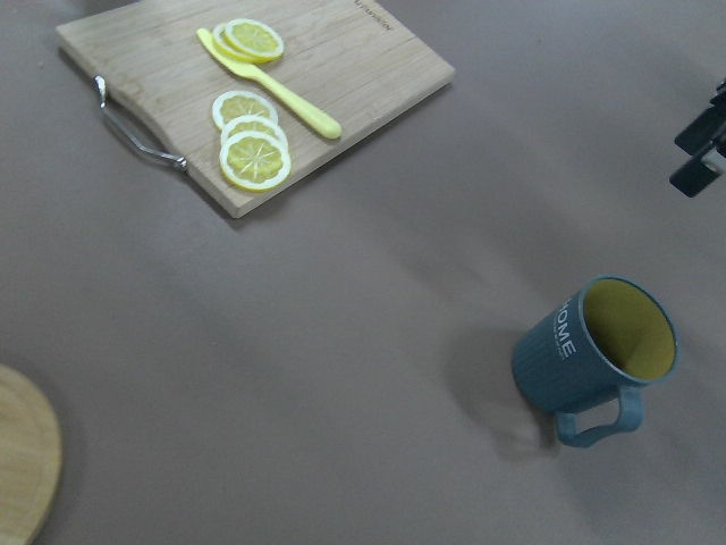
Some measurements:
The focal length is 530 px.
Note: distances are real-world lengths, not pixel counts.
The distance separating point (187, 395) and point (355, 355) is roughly 0.124 meters.
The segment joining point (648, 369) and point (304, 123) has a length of 0.353 meters.
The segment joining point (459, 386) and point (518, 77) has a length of 0.433 meters.
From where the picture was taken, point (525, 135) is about 0.606 meters away.
